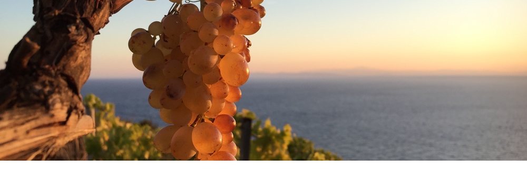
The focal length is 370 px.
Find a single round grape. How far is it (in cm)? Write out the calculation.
Pixel: (183, 143)
Edge pixels: (181, 159), (184, 126)
Apparent span = sqrt((184 - 181)**2 + (159 - 126)**2) = 33 px
True span ~ 1.9 cm
Distance = focal length * true span / apparent span = 370 * 1.9 / 33 = 21.3 cm
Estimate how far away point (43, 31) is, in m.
0.268
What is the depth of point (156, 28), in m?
0.215
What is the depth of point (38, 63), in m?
0.268
